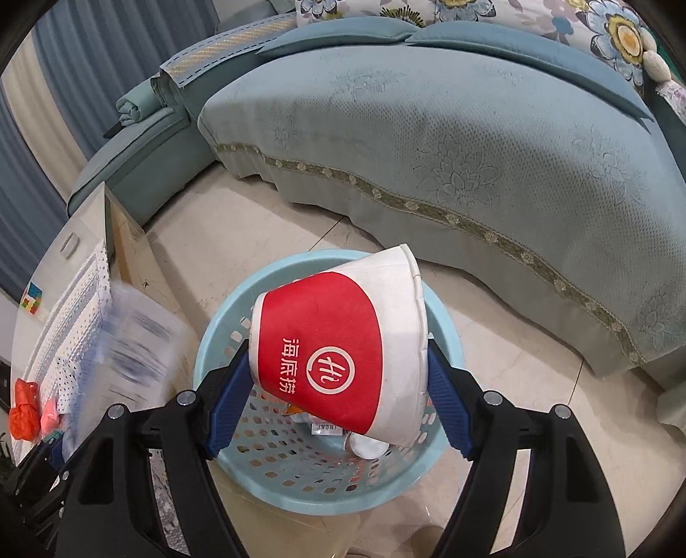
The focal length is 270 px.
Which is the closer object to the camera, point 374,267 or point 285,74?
point 374,267

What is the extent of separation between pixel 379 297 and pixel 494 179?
1.140 ft

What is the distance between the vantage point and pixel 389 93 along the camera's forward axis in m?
0.366

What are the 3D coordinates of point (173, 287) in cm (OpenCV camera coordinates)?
(-59.1, 3.0, 80.0)

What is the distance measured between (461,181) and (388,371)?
0.385 meters

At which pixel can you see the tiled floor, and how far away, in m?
(239, 227), 0.884 m

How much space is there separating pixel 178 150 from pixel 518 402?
1515mm

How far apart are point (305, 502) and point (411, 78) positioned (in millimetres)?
608

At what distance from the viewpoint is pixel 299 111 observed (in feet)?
1.612

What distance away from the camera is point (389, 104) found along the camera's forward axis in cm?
36.4

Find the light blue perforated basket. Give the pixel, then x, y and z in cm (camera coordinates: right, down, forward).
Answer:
[325,486], at (-1.7, 20.1, 20.1)

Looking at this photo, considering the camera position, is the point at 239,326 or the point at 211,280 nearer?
the point at 239,326

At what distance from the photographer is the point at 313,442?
36.3 centimetres

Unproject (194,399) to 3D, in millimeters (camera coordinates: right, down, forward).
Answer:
(-47, 39, 70)

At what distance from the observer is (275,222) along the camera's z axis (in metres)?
0.850

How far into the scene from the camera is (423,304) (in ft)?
0.377

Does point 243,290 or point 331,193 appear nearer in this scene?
point 243,290

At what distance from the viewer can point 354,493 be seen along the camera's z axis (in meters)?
0.169

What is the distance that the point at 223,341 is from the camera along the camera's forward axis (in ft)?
0.914
